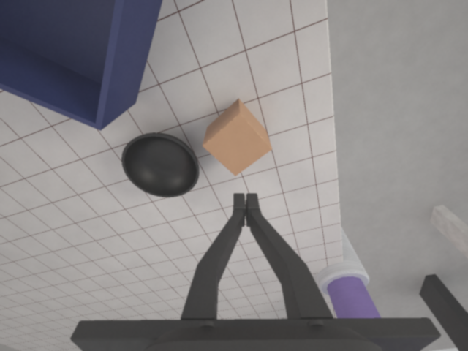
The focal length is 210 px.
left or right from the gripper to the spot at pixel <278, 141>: right
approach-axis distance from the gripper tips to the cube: 6.8 centimetres
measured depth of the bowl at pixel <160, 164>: 25.2 centimetres
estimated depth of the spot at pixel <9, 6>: 16.6 centimetres
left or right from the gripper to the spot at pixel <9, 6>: left
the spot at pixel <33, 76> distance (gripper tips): 18.6 centimetres
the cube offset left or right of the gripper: left by 0.4 centimetres
